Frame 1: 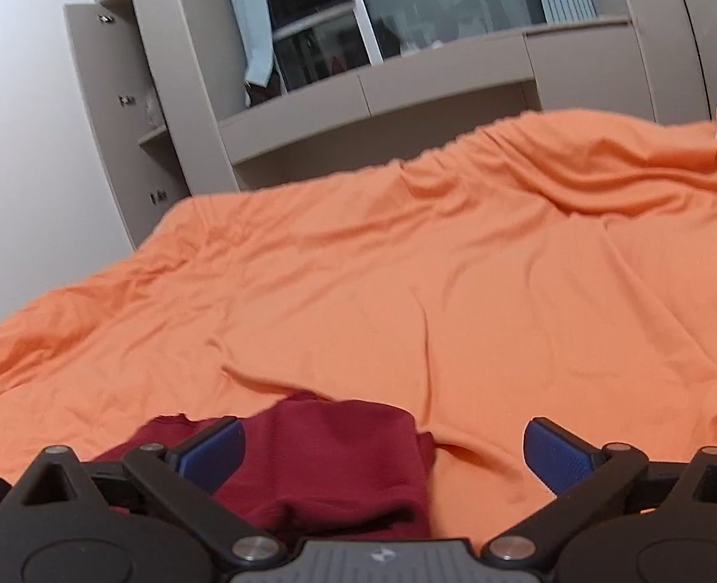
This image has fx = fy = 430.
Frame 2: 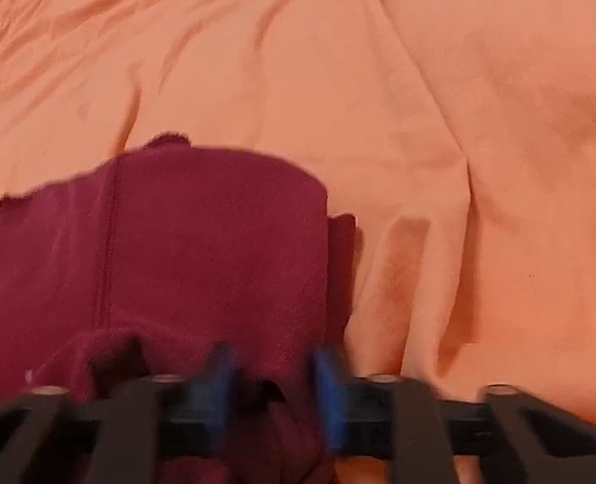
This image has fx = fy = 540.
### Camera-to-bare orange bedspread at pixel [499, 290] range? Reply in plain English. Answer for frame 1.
It's roughly 0.48 meters from the lens.

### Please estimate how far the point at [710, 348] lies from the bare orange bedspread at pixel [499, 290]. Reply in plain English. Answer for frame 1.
Around 0.25 meters, point to point.

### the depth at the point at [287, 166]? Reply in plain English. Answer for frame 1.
Depth: 2.05 meters.

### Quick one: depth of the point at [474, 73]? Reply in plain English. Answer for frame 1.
I'd say 1.51 meters.

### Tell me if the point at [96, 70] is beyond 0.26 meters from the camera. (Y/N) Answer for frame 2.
Y

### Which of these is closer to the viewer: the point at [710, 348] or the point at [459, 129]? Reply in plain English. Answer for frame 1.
Closer: the point at [710, 348]

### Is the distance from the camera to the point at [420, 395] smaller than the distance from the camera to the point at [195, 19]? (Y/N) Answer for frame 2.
Y

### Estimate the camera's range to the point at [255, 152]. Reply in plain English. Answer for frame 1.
Approximately 1.88 meters.

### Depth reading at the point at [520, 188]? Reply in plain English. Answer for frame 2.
Approximately 0.23 meters.

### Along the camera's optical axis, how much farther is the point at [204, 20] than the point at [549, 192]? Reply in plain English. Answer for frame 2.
Looks like 0.30 meters.

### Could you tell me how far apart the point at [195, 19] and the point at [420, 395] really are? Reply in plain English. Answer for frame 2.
~0.52 meters

